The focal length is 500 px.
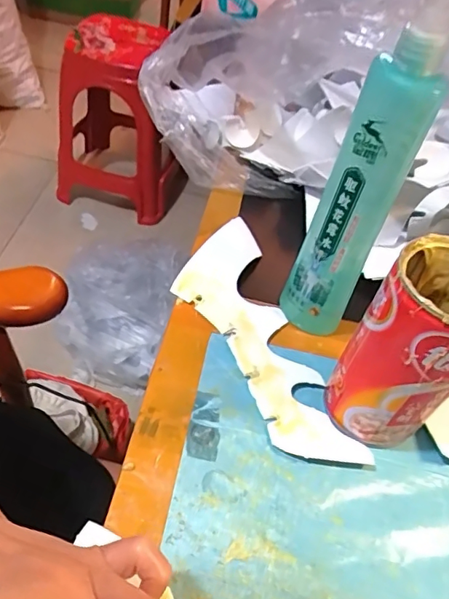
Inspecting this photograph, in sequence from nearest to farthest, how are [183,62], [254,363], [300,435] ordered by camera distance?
[300,435]
[254,363]
[183,62]

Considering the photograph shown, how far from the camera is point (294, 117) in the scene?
0.518 m

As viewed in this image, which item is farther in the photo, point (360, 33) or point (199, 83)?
point (199, 83)

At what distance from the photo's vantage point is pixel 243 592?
0.244 metres

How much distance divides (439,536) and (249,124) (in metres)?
0.384

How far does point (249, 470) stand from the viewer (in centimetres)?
29.4

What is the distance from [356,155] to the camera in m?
0.289

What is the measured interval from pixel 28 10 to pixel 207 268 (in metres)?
2.045

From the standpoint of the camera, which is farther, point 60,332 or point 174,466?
point 60,332

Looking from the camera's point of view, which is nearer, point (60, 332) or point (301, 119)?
point (301, 119)

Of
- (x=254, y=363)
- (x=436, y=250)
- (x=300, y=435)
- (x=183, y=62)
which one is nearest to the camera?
(x=436, y=250)

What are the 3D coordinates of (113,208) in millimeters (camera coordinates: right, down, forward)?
(-346, -274, 1607)

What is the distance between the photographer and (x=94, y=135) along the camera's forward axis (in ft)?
5.577

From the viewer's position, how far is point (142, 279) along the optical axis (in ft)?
3.897

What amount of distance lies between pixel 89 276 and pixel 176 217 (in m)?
0.514

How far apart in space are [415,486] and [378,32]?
11.38 inches

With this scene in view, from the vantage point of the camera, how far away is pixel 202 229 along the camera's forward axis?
505 millimetres

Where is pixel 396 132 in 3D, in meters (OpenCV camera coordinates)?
(0.092, -0.087, 0.291)

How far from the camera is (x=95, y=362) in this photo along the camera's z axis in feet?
3.816

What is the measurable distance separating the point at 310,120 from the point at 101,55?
0.931m

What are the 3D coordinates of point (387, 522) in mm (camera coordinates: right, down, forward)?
(96, 131, 282)

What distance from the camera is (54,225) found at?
155.5 cm

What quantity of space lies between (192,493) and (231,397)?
74 mm
